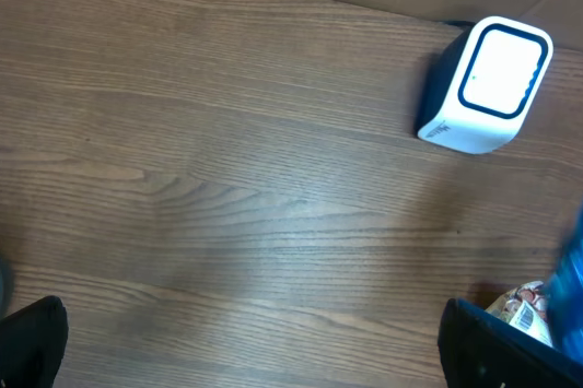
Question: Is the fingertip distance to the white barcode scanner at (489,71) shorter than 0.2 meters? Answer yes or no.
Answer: No

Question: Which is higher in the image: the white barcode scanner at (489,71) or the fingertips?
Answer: The white barcode scanner at (489,71)

